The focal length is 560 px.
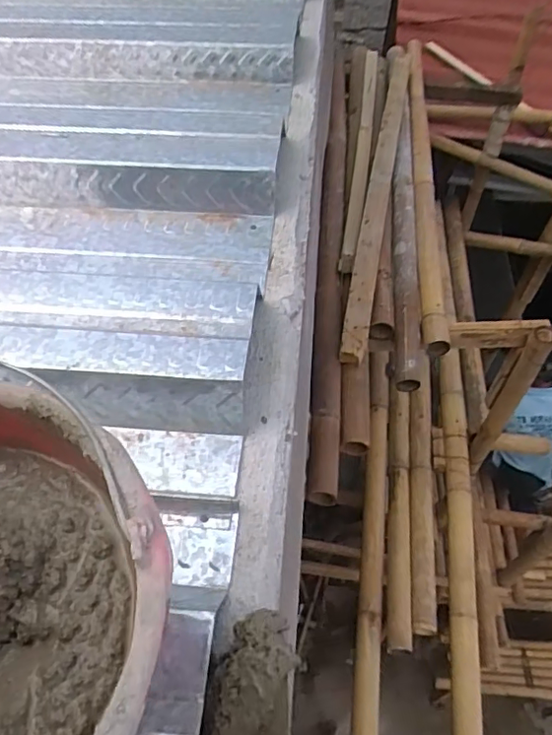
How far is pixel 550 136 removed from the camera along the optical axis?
204.2 centimetres

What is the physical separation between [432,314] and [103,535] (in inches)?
41.52

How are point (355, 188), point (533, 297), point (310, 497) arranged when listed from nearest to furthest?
point (310, 497) → point (355, 188) → point (533, 297)

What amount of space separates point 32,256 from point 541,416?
2260mm

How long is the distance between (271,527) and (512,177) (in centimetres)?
205.5

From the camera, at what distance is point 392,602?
1383 mm

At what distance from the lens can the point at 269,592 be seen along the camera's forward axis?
450 mm

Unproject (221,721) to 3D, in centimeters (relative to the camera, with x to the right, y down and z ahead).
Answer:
(-3.5, 22.4, 35.2)

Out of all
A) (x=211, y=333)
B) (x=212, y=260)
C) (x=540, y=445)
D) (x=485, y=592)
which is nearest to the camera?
(x=211, y=333)

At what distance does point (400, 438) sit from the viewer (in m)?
1.67

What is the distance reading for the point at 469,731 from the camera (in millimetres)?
1230

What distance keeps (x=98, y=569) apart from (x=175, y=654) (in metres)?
0.12

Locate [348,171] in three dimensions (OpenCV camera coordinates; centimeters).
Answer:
(20.2, -54.6, 155.5)

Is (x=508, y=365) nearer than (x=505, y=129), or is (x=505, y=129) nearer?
(x=508, y=365)

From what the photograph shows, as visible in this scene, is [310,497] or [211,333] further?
[310,497]

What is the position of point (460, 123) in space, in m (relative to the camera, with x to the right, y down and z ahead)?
(0.656, -0.865, 1.976)

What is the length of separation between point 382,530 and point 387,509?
0.08 m

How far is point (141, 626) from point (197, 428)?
293mm

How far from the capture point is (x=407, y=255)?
134.0 cm

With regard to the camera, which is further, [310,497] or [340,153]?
[340,153]

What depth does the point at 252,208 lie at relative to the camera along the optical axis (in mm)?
705

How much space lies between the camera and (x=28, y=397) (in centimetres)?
30.4

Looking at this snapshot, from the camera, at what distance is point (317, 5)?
1.06m
